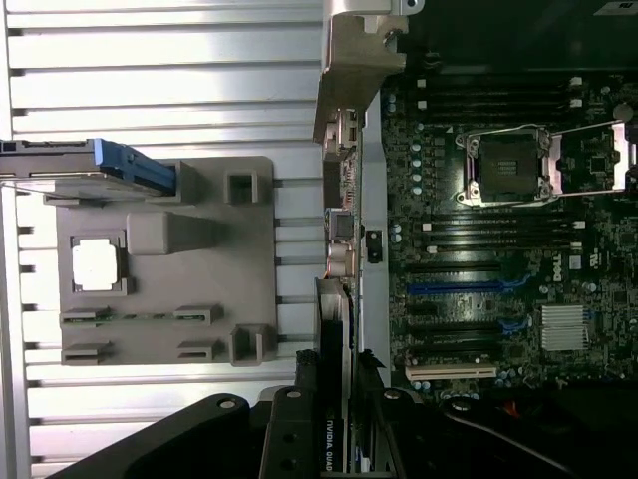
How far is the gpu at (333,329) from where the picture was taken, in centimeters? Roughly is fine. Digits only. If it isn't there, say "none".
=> 14
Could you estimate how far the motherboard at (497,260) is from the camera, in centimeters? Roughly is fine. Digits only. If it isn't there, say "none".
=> 38
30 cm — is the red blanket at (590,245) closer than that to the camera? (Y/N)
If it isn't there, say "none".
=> none
